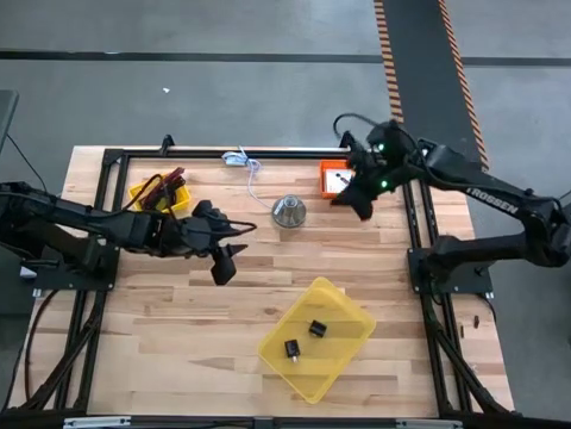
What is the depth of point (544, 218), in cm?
64.4
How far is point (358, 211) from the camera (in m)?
0.77
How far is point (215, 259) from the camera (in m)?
0.80
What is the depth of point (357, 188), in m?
0.77
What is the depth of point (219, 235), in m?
0.76
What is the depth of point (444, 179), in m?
0.71
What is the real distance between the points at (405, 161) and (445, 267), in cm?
34.0
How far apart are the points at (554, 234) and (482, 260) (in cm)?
16.8
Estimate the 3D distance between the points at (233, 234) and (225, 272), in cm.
13.2
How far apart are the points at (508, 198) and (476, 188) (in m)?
0.05
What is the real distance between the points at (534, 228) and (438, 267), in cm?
27.7
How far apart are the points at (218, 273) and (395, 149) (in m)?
0.43
